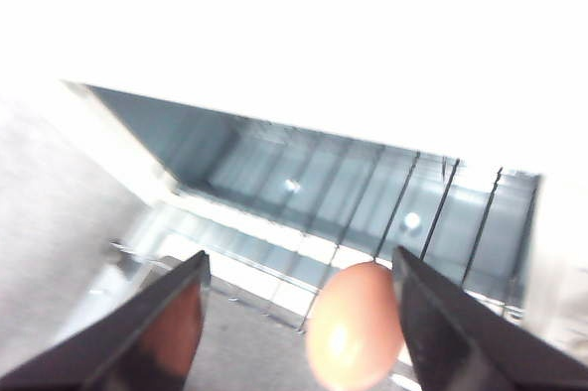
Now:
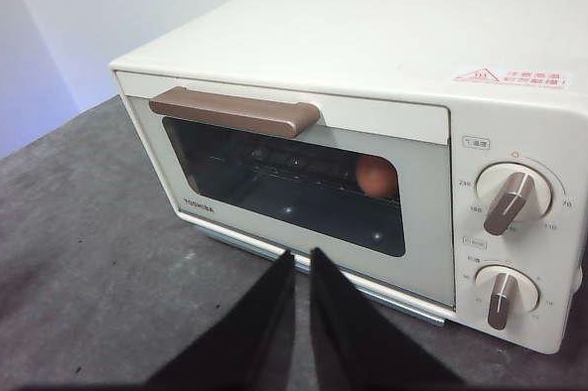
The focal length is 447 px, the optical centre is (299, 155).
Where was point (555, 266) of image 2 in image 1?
out of view
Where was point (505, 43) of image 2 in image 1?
out of view
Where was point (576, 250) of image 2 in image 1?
out of view
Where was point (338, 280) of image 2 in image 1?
on the gripper
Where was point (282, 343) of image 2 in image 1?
on the gripper
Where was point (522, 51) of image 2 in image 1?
out of view
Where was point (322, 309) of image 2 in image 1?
on the gripper
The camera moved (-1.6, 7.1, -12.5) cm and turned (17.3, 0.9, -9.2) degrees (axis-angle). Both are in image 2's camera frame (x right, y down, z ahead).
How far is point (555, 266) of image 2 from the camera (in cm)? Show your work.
In image 1: out of view, so can't triangulate
Depth by eye: about 24.3 cm
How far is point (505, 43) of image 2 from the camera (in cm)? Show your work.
In image 1: out of view, so can't triangulate
Depth by eye: about 26.3 cm
